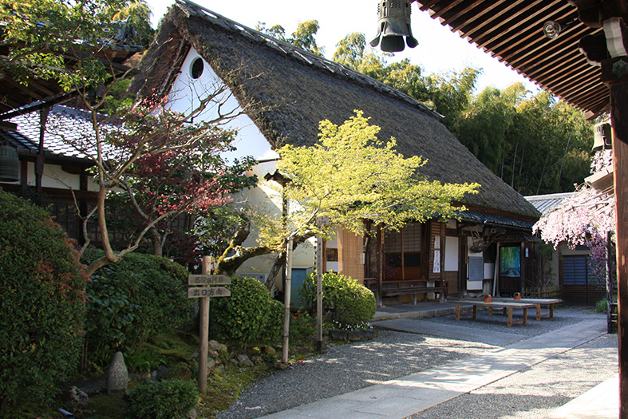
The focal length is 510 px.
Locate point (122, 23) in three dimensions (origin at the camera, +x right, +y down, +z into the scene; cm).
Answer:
(-237, -231, 641)

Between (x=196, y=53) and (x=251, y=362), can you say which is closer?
(x=251, y=362)

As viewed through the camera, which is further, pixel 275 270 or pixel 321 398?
pixel 275 270

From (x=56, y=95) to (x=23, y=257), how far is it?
3.88 m

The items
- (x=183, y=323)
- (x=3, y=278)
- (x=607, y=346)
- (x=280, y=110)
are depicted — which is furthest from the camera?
(x=280, y=110)

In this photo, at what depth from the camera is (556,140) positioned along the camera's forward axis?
25.7 metres

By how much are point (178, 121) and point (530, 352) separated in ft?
21.2

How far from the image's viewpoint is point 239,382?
19.9ft

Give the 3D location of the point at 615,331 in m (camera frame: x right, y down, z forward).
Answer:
(5.94, 2.40, 10.04)

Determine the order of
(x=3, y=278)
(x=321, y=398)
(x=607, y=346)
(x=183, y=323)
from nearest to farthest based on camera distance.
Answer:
(x=3, y=278)
(x=321, y=398)
(x=183, y=323)
(x=607, y=346)

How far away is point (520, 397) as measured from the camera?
548 centimetres

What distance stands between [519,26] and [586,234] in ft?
41.6

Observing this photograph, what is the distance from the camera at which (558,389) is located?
583 cm

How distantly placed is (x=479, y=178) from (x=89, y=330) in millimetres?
13647

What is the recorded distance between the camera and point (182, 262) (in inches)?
390

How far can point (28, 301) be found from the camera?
3504mm

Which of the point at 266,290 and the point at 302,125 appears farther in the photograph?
the point at 302,125

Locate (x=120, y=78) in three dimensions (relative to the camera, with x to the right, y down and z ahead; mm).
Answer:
(-2134, -1447, 5714)

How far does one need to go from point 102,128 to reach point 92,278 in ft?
12.8

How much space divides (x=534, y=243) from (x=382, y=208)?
37.8ft

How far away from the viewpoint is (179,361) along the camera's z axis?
5.88 m

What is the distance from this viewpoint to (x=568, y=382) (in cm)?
613

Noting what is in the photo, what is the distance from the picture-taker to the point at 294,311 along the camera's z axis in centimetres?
950
